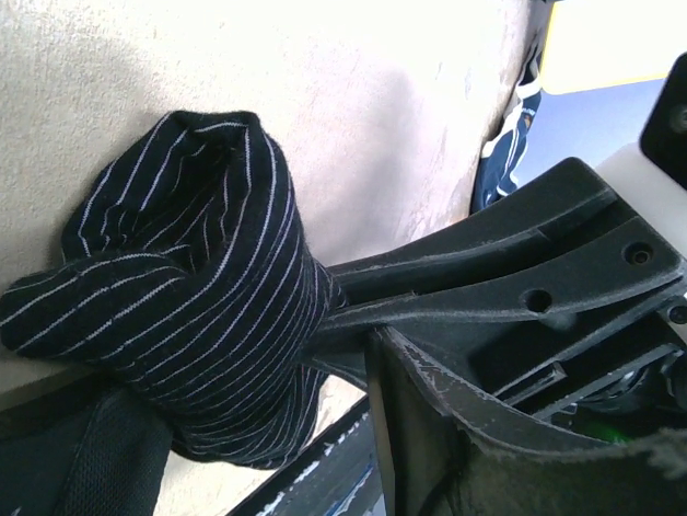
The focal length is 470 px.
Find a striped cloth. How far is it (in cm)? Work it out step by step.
Location: (184, 301)
Edges: (140, 393), (283, 157)
Size in pixels = sqrt((283 - 140)^2 + (393 - 157)^2) = 276 px
Physical size ≈ 6.2 cm
Distance = focal length * physical size / size in pixels = 470 * 6.2 / 276 = 10.6 cm
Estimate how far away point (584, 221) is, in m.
0.161
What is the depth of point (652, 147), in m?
0.165
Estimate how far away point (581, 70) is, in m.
0.544
